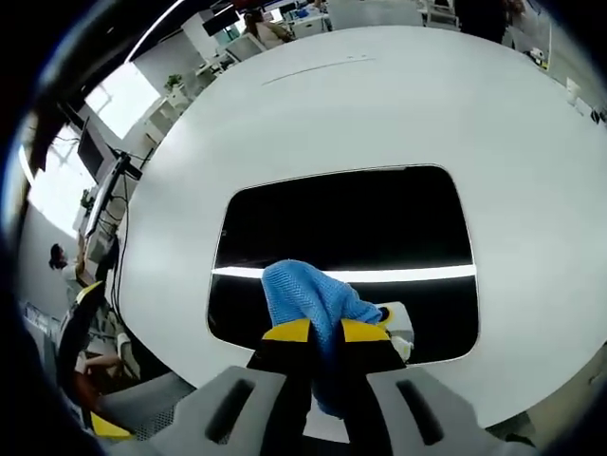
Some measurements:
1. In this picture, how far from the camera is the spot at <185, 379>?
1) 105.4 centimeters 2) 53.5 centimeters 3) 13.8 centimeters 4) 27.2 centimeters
3)
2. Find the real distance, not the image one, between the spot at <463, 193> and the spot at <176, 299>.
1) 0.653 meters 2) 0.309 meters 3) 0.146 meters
2)
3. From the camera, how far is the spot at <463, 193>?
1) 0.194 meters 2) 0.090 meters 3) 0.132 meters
3)
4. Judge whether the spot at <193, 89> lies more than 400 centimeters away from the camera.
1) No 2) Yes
1)
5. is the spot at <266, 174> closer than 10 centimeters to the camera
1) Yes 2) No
2)
